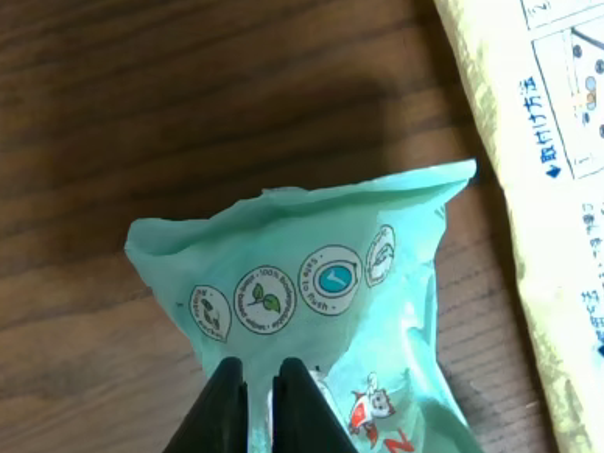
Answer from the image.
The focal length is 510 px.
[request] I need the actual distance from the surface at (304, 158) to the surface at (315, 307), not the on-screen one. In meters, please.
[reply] 0.049 m.
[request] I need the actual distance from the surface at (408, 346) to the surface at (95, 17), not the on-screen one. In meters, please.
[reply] 0.113 m.
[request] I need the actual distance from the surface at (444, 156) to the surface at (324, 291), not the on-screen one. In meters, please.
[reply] 0.061 m.
